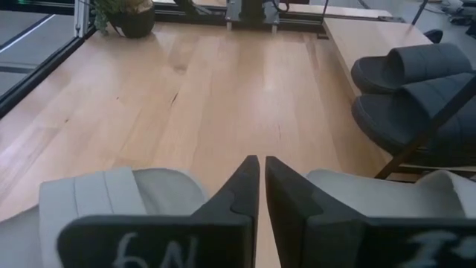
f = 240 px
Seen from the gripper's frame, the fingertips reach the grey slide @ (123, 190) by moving 11 centimeters left, 7 centimeters down and 8 centimeters forward.
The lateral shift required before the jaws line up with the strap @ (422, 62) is 23 centimeters right.
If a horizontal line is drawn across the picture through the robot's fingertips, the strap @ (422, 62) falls above it.
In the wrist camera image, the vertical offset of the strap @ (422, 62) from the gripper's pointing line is 3 centimeters up.
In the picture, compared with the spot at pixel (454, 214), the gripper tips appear higher.
